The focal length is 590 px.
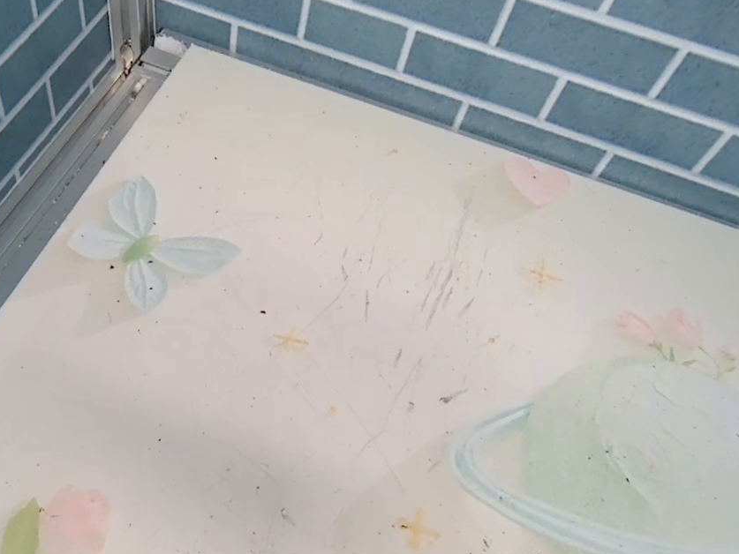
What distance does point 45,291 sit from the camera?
365 millimetres

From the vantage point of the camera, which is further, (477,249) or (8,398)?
(477,249)

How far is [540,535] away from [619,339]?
160 mm

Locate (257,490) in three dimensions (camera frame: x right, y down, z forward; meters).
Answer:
(-0.064, 0.115, 0.324)

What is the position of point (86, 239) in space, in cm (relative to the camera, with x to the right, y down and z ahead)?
(-20.1, -2.6, 39.9)

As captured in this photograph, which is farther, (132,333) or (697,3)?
(697,3)

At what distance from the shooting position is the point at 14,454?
295mm

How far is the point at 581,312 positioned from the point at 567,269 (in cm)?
3.7

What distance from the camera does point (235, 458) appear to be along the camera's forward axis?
33.2cm

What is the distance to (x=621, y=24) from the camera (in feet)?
1.707

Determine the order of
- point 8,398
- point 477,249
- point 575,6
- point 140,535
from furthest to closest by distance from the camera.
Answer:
point 575,6 → point 477,249 → point 8,398 → point 140,535

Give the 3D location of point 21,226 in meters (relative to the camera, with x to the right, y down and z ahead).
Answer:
(-0.263, -0.038, 0.415)

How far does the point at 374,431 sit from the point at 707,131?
0.361 m

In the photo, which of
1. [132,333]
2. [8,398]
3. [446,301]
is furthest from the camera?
[446,301]

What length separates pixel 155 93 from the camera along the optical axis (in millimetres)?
514

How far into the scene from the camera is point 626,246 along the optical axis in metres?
0.521

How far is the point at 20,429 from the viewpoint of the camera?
0.305 m

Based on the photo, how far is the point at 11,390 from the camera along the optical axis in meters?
0.318

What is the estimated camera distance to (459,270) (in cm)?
46.5

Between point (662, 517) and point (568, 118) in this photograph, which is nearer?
point (662, 517)

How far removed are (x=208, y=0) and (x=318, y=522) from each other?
456mm

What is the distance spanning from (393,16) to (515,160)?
15.0 cm

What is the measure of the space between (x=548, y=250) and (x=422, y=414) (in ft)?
0.586
